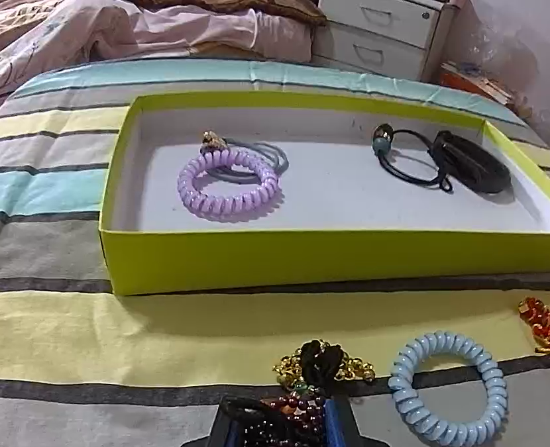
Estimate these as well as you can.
* **depth reading for the surface at (325, 285):** 18.4 cm
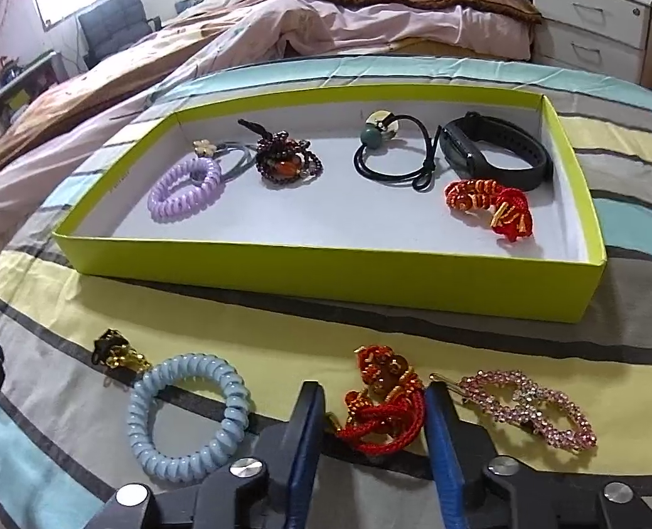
* **depth reading for the surface at (602, 220):** 15.8 cm
